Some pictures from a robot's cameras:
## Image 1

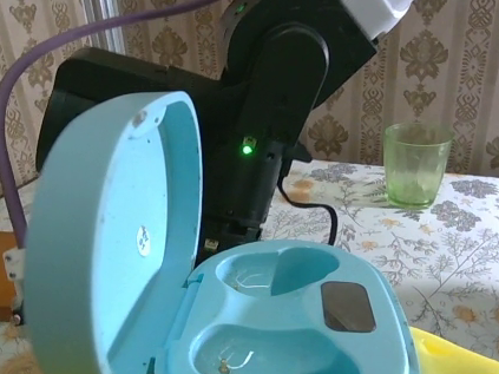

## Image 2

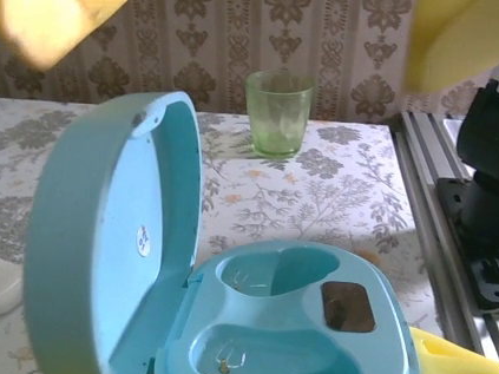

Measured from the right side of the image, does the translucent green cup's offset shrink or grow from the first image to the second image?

Grow.

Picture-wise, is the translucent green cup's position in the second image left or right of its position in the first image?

Left.

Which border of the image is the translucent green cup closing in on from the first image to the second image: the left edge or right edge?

Left edge.

